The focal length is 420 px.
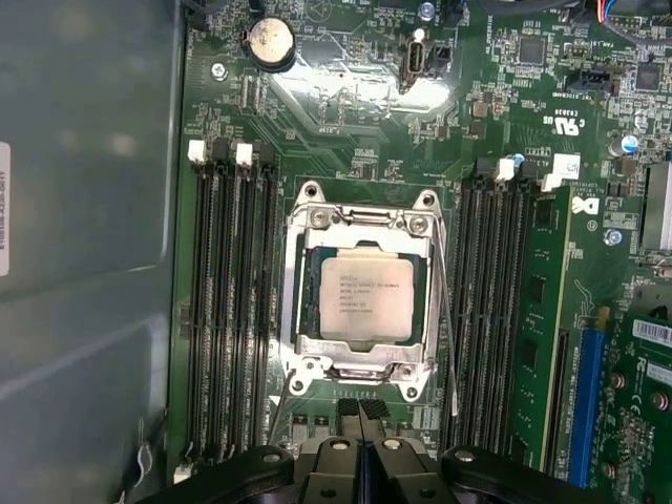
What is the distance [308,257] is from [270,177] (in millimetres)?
41

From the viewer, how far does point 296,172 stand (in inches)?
7.84

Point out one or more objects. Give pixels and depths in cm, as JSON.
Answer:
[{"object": "cpu", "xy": [365, 303], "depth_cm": 19.6}]

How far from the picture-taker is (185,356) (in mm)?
202

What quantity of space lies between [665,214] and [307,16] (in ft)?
0.631

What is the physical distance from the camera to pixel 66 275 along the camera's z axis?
0.121 meters

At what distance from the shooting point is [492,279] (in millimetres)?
202

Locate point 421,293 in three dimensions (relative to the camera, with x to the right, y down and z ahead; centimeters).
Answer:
(4.2, 1.7, 19.9)

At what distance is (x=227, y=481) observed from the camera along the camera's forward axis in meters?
0.092

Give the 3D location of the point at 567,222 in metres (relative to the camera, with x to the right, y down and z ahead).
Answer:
(0.096, -0.015, 0.170)

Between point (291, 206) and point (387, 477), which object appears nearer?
point (387, 477)

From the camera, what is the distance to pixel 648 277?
20.7cm

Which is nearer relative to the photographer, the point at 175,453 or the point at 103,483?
the point at 103,483

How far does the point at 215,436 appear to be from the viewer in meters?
0.203

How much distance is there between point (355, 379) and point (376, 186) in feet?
0.308

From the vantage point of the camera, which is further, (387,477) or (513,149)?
(513,149)

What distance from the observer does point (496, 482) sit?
0.096 m

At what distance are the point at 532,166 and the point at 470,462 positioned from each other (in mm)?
133
